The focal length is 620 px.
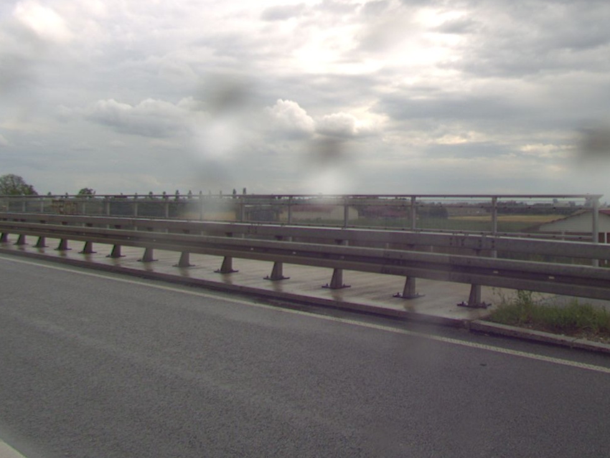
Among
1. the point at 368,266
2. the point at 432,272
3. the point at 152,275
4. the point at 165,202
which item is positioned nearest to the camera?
the point at 432,272

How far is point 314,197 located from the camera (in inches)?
548

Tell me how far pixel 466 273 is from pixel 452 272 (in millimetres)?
175

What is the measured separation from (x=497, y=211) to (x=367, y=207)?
300 centimetres

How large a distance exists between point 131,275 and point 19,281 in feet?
5.71

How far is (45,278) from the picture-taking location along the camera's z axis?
38.3 ft

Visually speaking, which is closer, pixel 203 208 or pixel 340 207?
pixel 340 207

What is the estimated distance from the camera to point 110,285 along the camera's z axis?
34.4 feet

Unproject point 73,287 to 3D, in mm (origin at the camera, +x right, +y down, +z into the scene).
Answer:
(-3646, 885, 10510)

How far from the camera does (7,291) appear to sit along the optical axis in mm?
10169

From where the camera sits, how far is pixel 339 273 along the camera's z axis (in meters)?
8.86

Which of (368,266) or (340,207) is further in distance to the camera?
(340,207)

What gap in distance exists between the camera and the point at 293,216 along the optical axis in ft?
47.4

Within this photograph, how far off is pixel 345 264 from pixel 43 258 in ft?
29.0

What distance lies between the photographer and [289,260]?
9250 millimetres

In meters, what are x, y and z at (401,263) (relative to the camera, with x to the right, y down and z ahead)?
(1.21, 0.43, 7.77)

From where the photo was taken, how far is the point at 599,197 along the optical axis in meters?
9.15

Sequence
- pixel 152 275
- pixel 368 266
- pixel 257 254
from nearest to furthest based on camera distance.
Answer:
pixel 368 266
pixel 257 254
pixel 152 275

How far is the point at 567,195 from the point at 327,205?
18.1ft

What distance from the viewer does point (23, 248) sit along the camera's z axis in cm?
1742

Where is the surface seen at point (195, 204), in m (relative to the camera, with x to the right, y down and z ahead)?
(-2.94, -0.66, 17.37)

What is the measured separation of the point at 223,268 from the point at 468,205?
14.6 ft

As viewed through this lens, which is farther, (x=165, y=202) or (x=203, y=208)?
(x=165, y=202)
